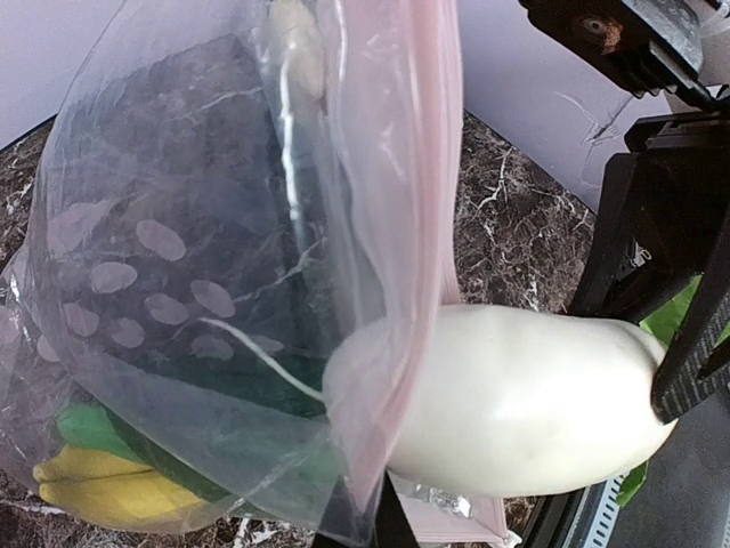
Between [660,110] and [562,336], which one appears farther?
[660,110]

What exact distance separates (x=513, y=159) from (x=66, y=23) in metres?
0.671

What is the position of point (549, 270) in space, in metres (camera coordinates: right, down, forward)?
(0.253, -0.007, 0.469)

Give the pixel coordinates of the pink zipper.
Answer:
(399, 171)

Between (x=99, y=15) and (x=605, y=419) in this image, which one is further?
(x=99, y=15)

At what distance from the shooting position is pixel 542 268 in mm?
466

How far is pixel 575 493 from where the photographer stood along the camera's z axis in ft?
1.056

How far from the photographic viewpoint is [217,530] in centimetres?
23.5

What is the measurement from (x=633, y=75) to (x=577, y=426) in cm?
10.2

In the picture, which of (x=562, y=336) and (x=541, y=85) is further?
(x=541, y=85)

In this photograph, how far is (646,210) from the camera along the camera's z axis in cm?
12.1

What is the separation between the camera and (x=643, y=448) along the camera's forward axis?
7.9 cm

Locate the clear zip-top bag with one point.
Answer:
(172,287)

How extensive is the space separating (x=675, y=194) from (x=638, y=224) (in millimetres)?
21

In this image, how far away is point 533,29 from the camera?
0.508 meters

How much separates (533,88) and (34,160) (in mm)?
747

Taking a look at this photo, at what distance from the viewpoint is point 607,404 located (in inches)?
3.01

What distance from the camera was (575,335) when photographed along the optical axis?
0.285 feet

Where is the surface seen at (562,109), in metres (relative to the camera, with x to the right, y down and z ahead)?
(0.359, -0.287, 0.569)
